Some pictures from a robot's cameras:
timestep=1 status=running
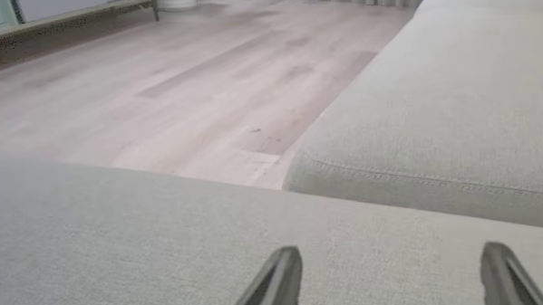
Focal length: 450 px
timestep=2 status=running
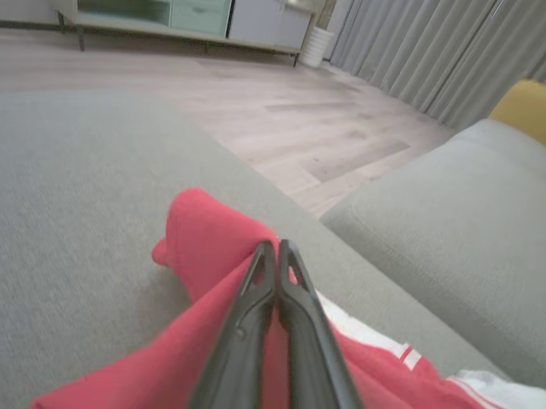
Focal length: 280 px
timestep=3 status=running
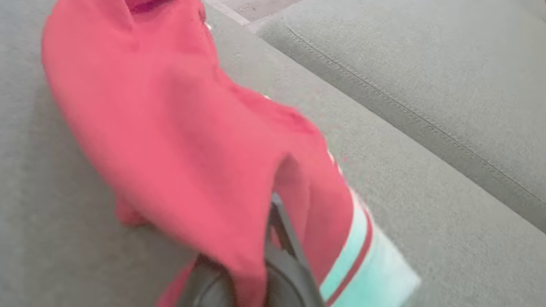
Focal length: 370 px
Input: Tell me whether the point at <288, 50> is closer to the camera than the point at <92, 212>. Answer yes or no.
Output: No
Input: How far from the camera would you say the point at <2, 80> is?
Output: 0.22 meters
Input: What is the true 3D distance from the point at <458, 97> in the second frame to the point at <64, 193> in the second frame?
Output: 3.60 meters
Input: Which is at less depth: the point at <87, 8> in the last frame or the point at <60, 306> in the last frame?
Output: The point at <60, 306> in the last frame
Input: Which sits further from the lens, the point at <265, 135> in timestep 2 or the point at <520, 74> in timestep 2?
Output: The point at <520, 74> in timestep 2
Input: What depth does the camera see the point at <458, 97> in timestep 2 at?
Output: 2.96 meters
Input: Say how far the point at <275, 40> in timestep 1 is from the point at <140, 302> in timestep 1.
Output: 2.39 meters
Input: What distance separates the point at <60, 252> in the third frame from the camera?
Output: 0.17 meters
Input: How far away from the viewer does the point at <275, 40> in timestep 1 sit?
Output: 2.57 meters
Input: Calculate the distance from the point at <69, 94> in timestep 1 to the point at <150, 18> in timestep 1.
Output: 1.39 meters
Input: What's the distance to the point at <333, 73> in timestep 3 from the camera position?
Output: 0.54 meters
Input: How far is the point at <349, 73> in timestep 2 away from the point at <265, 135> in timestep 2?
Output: 2.73 meters
